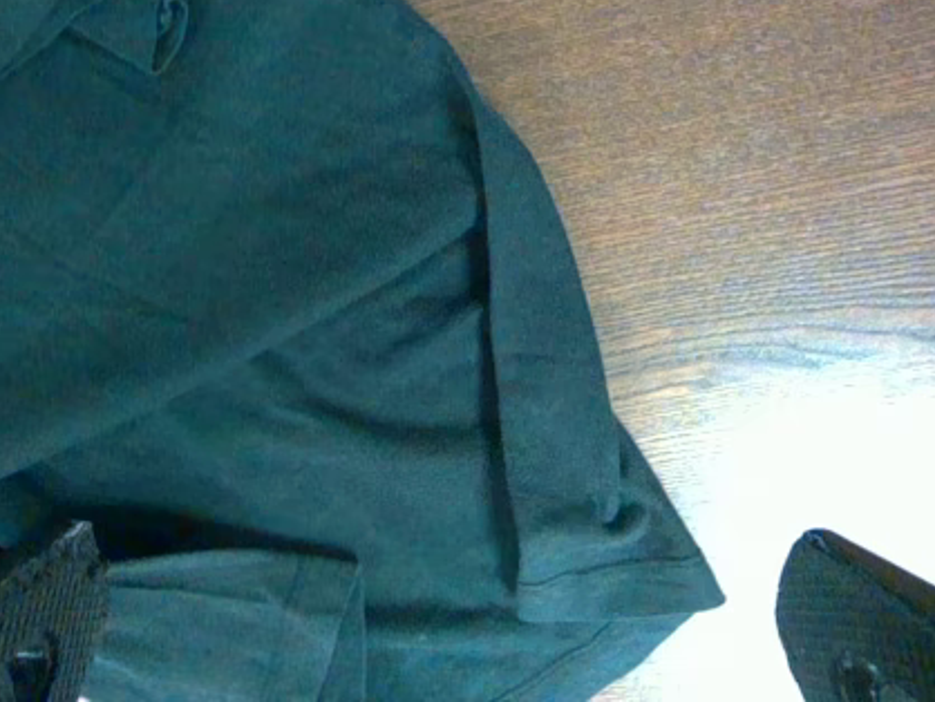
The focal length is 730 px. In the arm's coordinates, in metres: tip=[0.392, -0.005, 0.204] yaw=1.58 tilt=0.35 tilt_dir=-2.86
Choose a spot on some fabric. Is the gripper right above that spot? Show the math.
Fabric: at (157, 289)
Spot straight below the gripper: (492, 336)
Offset right in the picture ≈ -0.149 m
Offset up in the picture ≈ 0.016 m
Picture right, in the arm's axes = (cos(yaw), sin(yaw)) = (cos(1.58), sin(1.58)) = (-0.009, 1.000)
Picture up, in the arm's axes = (-sin(yaw), cos(yaw)) = (-1.000, -0.009)
Move = offset right · picture right + offset up · picture up = -0.149 · (-0.009, 1.000) + 0.016 · (-1.000, -0.009) = (-0.015, -0.149) m
Target = tip + move = (0.392, -0.005) + (-0.015, -0.149) = (0.377, -0.154) m
Distance to move = √((-0.015)² + (-0.149)²) = 0.150 m
Lined up (within 0.02 m)? 0.150 ≥ 0.02, so no
